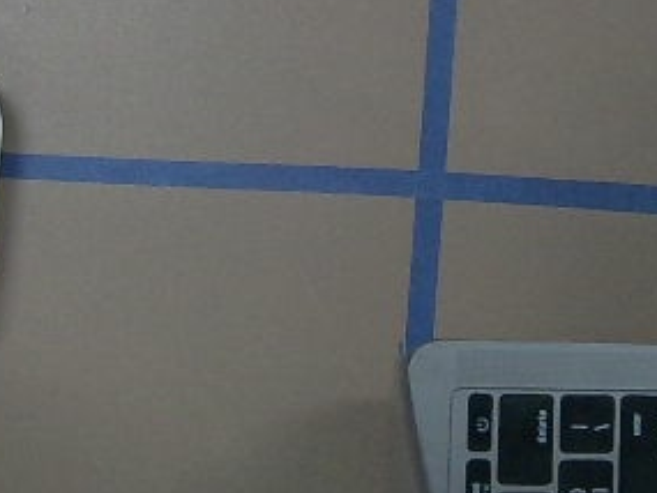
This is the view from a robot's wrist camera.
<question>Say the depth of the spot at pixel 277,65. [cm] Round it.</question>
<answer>40 cm</answer>
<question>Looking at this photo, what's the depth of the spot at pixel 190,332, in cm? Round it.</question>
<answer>40 cm</answer>
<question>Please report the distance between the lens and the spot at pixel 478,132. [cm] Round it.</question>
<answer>39 cm</answer>
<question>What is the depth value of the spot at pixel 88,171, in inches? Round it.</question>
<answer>16 in</answer>
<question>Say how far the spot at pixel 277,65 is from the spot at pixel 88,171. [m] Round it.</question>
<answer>0.08 m</answer>
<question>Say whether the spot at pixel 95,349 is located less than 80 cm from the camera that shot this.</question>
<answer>yes</answer>
